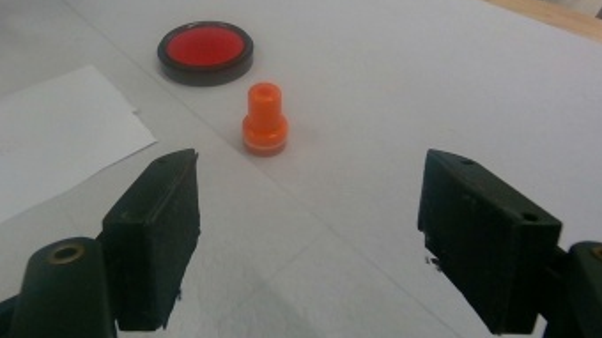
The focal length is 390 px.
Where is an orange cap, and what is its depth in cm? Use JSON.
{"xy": [264, 122], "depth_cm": 20.8}
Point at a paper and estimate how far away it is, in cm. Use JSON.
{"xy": [4, 156], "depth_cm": 21.8}
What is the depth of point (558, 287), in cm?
6.7
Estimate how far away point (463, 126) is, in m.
0.24
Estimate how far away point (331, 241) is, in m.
0.18
